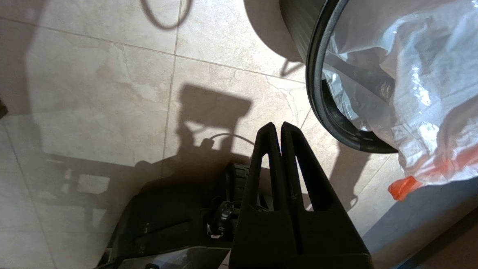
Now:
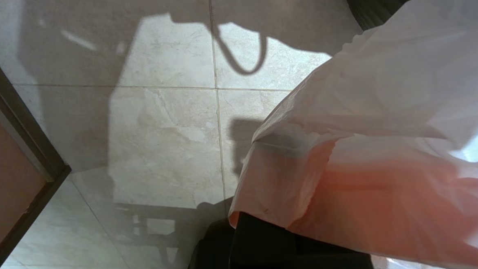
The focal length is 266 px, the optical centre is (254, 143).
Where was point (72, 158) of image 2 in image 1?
[12, 99]
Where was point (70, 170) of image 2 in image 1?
[6, 111]
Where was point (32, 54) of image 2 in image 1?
out of view
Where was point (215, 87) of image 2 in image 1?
[174, 54]
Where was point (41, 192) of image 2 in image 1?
out of view
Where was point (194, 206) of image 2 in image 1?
[132, 164]
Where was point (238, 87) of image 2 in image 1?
[192, 57]
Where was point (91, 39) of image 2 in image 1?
out of view
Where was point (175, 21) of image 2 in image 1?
out of view
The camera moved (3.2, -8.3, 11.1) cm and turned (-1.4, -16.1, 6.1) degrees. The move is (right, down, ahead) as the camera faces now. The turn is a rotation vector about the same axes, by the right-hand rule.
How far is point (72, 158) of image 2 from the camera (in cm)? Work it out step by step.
In image 1: (12, 99)
Lens distortion: small
With the camera's turn undone = (12, 99) rotated by (1.4, 16.1, -6.1) degrees = (120, 119)
Disparity in x = 120 - 72 = 48 px
Pixels from centre = 120 - 254 = -134 px
Depth = (focal length * move right - pixels from centre * move ahead) / disparity = (266 * 3.2 - (-134) * 11.1) / 48 = (851.2 - (-1487.4)) / 48 = 2338.6 / 48 = 48.7 cm
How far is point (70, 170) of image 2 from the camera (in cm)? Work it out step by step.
In image 1: (6, 111)
Lens distortion: small
With the camera's turn undone = (6, 111) rotated by (1.4, 16.1, -6.1) degrees = (117, 129)
Disparity in x = 117 - 70 = 47 px
Pixels from centre = 117 - 254 = -137 px
Depth = (focal length * move right - pixels from centre * move ahead) / disparity = (266 * 3.2 - (-137) * 11.1) / 47 = (851.2 - (-1520.7)) / 47 = 2371.9 / 47 = 50.5 cm
